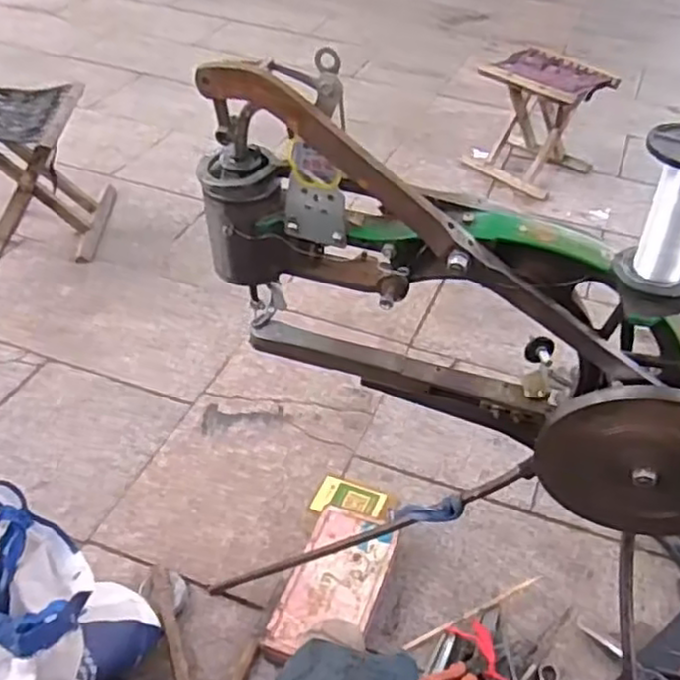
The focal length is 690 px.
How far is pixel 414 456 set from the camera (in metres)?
1.075

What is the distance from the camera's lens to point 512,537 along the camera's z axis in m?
0.956

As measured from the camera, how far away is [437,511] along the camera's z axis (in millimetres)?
704

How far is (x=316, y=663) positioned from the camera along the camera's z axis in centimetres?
44.9

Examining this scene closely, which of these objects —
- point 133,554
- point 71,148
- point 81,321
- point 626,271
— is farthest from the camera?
point 71,148

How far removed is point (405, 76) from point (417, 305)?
1013 mm

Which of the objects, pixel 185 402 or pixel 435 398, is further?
pixel 185 402

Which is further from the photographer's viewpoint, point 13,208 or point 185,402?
point 13,208

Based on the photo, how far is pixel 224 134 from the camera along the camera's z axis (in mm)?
476

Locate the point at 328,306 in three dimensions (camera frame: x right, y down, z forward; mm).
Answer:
(-20, -61, 1337)

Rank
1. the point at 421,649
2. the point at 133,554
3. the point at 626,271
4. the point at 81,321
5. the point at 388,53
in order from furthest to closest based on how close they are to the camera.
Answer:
the point at 388,53 → the point at 81,321 → the point at 133,554 → the point at 421,649 → the point at 626,271

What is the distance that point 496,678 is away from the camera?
0.785 m

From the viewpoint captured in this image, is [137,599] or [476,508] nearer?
[137,599]

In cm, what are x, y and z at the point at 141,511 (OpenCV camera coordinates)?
(-28.4, 24.8, 98.6)

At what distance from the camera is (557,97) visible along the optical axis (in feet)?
4.823

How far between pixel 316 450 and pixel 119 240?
694mm

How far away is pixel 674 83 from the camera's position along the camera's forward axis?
6.601 feet

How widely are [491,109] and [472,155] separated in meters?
0.154

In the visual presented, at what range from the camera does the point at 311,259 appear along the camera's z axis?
1.772 feet

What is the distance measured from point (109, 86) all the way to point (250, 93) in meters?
1.685

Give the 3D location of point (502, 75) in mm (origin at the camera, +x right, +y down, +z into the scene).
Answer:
(354, -570, 1534)

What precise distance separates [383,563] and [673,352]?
0.523 metres

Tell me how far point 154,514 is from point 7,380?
380 mm
